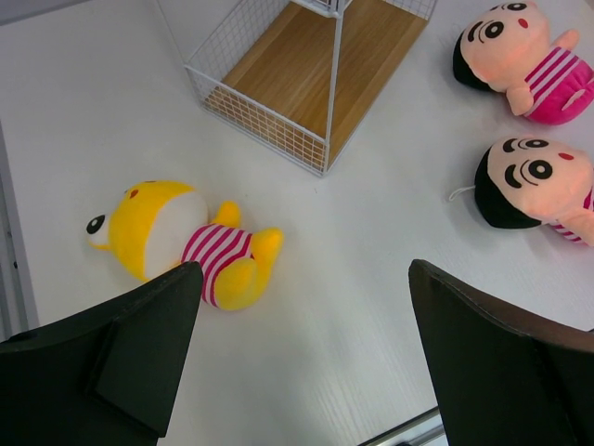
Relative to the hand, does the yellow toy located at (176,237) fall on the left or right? Confirmed: left.
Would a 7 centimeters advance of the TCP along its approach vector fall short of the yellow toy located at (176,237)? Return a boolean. true
